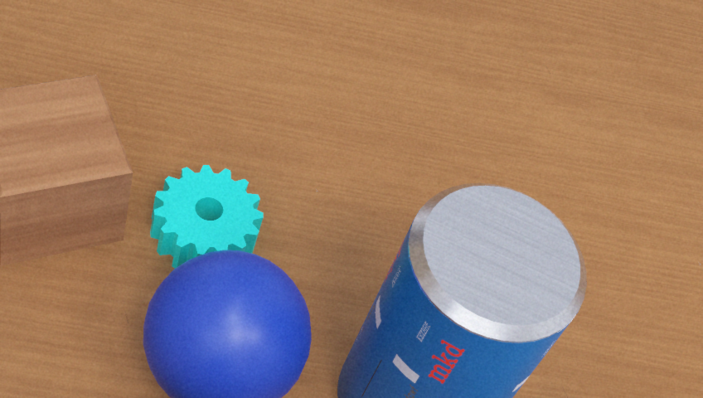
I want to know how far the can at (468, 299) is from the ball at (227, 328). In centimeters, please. 9.5 centimetres
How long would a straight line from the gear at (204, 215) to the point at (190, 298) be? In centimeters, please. 9.8 centimetres
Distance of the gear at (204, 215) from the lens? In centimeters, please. 53.9 centimetres
